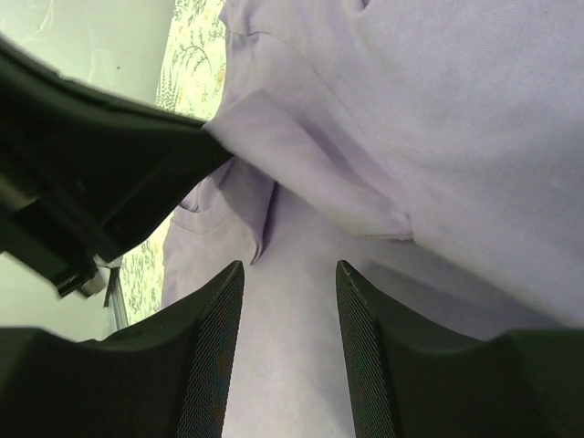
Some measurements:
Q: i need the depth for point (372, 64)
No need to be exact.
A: Roughly 16 cm from the viewpoint.
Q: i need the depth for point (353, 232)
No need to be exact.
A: Roughly 15 cm from the viewpoint.
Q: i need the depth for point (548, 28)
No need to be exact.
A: Roughly 11 cm from the viewpoint.
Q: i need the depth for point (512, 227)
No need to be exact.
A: Roughly 11 cm from the viewpoint.
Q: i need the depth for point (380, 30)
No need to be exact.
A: Roughly 16 cm from the viewpoint.
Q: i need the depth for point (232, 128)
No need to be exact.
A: Roughly 17 cm from the viewpoint.
